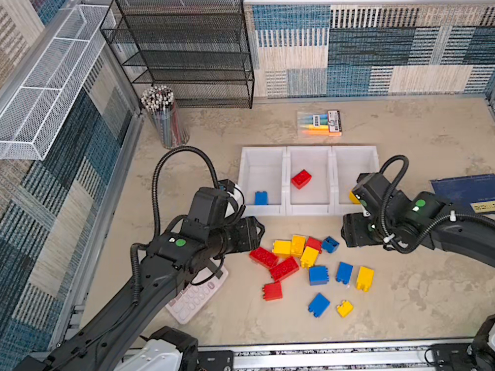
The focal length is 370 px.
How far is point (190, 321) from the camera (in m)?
0.808
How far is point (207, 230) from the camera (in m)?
0.628
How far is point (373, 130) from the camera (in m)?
1.154
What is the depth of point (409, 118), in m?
1.186
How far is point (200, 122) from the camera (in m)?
1.178
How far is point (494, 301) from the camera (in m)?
0.834
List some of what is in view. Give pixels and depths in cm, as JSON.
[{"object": "small red lego", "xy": [271, 291], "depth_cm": 84.6}, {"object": "blue lego beside yellow", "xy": [345, 270], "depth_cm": 87.2}, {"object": "black wire shelf rack", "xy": [196, 49], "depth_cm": 111.2}, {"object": "pencil cup with pencils", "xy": [160, 103], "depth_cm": 97.7}, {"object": "small yellow lego", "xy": [346, 308], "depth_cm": 81.4}, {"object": "yellow lego", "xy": [365, 276], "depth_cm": 84.3}]
